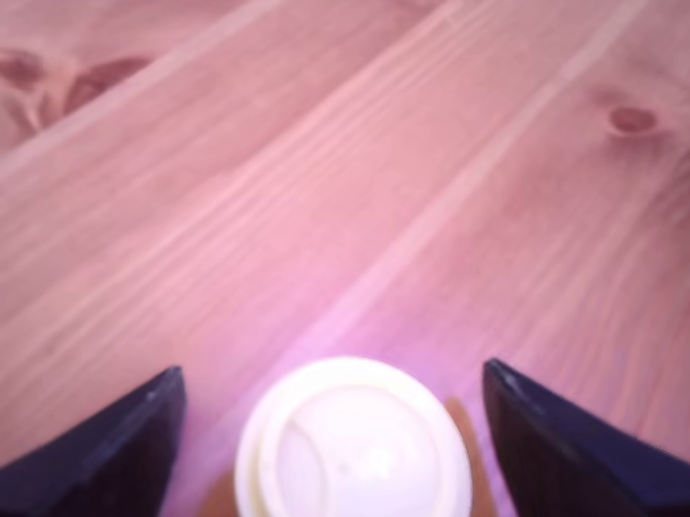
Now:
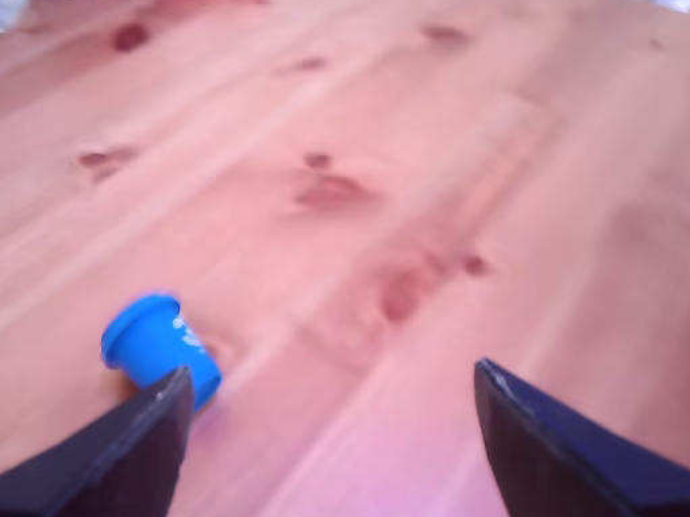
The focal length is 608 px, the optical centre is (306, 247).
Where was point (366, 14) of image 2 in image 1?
out of view
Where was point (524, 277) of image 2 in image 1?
out of view
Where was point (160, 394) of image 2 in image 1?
on the gripper
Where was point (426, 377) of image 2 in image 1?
[500, 24]
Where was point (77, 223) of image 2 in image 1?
out of view
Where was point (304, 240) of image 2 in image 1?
out of view
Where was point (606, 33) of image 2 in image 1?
out of view
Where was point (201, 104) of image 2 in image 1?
out of view
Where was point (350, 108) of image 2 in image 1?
out of view
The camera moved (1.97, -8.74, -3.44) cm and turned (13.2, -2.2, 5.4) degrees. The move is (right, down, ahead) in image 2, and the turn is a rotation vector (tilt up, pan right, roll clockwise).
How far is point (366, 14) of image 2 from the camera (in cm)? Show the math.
Same point in image 1: out of view, so can't triangulate
Depth by eye ≈ 48.0 cm
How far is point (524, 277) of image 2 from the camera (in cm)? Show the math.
Same point in image 1: out of view, so can't triangulate
Depth by eye ≈ 29.4 cm
